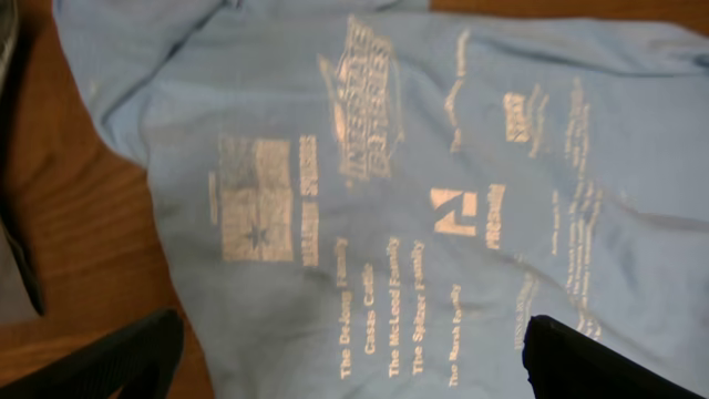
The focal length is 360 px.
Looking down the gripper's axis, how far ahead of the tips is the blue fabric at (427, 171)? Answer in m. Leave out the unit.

0.198

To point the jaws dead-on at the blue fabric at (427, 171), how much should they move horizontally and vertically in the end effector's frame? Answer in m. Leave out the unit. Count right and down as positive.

0.058, 0.034

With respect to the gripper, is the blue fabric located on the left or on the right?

right

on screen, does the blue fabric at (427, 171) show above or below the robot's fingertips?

above

